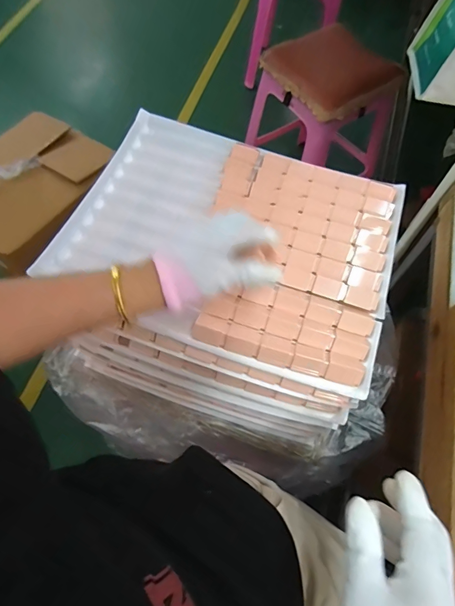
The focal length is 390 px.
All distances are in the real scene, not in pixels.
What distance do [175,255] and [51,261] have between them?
17.9cm

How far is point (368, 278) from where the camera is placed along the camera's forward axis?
46.3 cm

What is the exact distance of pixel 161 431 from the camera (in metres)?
0.64

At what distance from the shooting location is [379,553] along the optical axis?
26.4 cm

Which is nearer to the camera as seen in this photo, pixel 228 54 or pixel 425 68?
pixel 425 68

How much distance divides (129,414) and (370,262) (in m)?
0.45

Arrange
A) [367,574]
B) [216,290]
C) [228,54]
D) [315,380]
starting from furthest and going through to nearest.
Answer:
[228,54] > [315,380] > [216,290] > [367,574]

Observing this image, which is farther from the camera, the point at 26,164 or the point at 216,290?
the point at 26,164

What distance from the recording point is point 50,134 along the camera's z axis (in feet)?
3.83

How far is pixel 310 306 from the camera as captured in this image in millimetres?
437

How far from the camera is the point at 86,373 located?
65.4 cm

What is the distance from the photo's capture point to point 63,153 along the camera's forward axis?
1.11 m

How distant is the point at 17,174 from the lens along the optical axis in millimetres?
1042

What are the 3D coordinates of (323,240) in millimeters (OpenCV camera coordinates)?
(118, -77, 484)

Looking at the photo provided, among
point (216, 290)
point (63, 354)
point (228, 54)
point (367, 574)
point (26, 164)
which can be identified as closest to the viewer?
point (367, 574)

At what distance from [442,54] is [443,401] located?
0.42m

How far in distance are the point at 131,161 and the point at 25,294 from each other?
0.954ft

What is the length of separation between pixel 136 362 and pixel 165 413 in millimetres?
147

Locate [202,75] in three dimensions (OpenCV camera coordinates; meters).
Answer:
(-0.109, -1.009, 1.742)

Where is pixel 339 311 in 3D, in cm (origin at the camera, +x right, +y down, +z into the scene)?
(12.3, 0.9, 43.4)

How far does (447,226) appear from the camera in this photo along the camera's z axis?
0.59 m

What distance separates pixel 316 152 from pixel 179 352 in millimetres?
790

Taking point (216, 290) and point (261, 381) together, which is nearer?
point (216, 290)
